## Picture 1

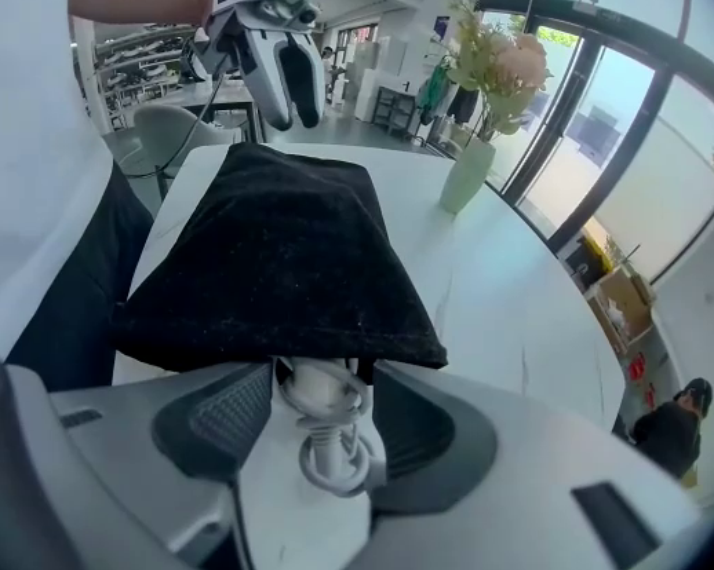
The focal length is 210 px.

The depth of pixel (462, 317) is 223 millimetres.
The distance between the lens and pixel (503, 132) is 230 millimetres.
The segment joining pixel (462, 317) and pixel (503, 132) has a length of 271 millimetres.
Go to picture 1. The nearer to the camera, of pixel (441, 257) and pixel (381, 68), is pixel (441, 257).
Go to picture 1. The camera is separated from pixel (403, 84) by 2623 millimetres.
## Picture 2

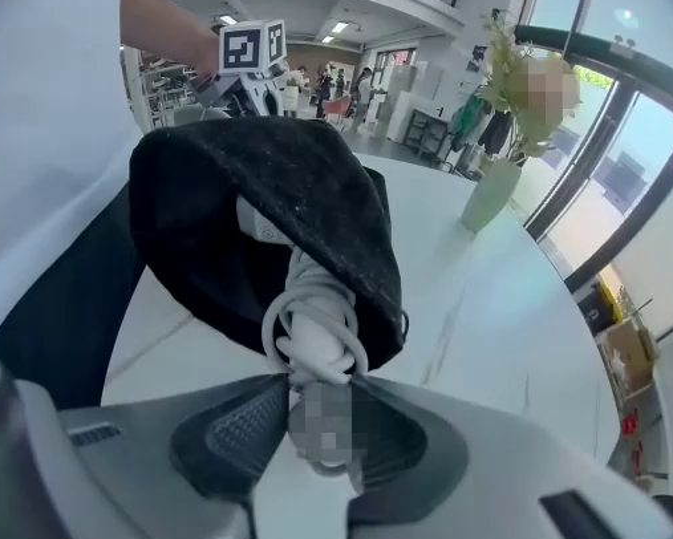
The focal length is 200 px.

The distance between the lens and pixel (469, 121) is 2233 millimetres.
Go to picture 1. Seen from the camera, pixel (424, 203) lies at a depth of 339 millimetres.
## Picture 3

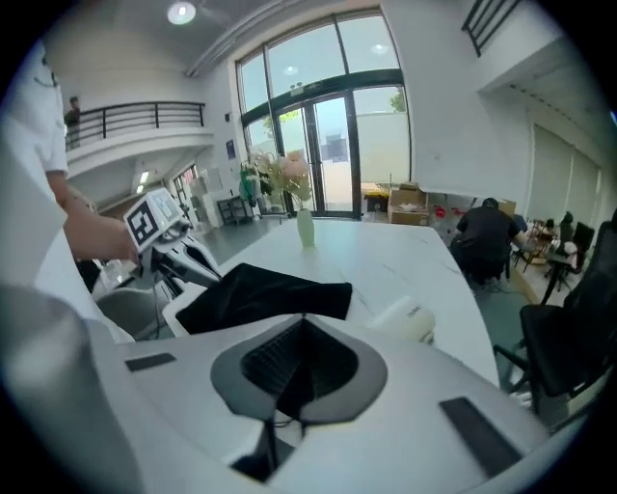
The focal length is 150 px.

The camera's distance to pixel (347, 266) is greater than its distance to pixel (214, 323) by 128 millimetres.
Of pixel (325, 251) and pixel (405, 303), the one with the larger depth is pixel (325, 251).
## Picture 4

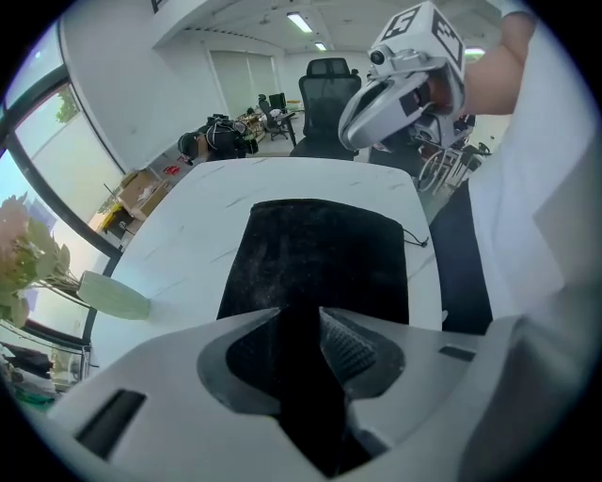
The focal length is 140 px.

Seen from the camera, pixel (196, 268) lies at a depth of 204 millimetres.
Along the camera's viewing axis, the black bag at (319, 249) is 155 millimetres out.
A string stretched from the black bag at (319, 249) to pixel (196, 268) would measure 205 millimetres.
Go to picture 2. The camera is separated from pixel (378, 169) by 391 millimetres.
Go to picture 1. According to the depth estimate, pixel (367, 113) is 3171 millimetres from the camera.
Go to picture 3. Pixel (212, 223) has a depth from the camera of 3856 millimetres.
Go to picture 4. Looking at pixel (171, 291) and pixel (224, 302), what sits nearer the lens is pixel (224, 302).
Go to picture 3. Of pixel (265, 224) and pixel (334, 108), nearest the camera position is pixel (334, 108).
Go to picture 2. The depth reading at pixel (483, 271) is 250 millimetres.
